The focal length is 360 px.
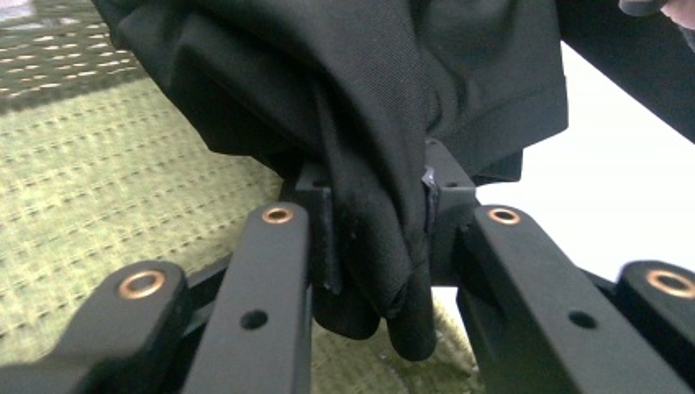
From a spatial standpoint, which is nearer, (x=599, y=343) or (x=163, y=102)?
(x=599, y=343)

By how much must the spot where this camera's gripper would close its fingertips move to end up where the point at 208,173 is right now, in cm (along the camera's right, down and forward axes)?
(-12.2, -1.6, 19.3)

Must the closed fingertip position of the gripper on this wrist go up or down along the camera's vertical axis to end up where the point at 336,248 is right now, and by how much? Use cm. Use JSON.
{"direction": "down", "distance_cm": 1.8}

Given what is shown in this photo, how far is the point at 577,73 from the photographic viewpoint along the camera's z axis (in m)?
0.540

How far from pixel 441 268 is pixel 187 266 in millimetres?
220

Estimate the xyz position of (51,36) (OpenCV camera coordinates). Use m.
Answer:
(-0.231, -0.125, 0.276)

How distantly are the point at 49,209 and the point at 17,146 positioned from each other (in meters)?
0.064

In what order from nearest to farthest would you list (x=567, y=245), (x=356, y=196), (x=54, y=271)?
(x=356, y=196) < (x=54, y=271) < (x=567, y=245)

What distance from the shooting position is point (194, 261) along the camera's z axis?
260 mm

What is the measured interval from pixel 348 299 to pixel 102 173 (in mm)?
268

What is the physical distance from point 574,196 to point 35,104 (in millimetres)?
534

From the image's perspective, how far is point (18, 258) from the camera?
23.6cm

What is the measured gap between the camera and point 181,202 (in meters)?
0.282

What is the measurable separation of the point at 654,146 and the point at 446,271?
1.869 feet

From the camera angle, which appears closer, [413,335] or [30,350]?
[413,335]

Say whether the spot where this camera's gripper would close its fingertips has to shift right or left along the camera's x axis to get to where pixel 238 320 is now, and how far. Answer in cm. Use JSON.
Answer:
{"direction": "left", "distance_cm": 2.1}

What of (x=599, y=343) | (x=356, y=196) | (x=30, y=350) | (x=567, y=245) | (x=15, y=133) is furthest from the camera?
(x=567, y=245)

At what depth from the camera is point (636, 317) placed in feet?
0.202

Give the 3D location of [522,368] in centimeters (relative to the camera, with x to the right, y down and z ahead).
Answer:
(3.0, 2.9, 6.1)

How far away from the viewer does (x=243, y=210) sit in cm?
29.0

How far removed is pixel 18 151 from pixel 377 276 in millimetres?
325

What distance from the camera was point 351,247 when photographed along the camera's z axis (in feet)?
0.294

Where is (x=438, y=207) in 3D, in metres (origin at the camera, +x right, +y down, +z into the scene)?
(0.022, 0.003, 0.087)

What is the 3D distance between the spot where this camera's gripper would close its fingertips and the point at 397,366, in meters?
0.191

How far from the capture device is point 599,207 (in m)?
0.400

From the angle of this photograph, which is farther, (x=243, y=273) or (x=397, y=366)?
(x=397, y=366)

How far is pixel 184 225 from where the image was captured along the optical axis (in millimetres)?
273
